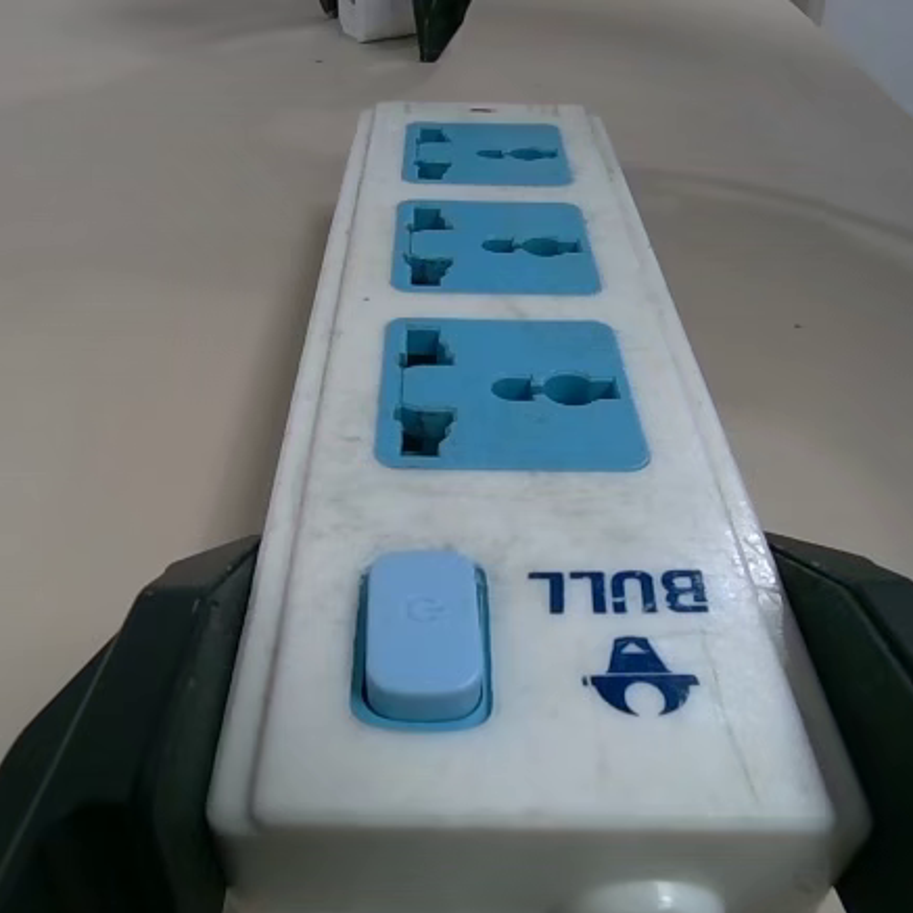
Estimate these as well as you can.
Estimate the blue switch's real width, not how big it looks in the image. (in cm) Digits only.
1.1
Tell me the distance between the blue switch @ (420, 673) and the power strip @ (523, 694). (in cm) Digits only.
1.0
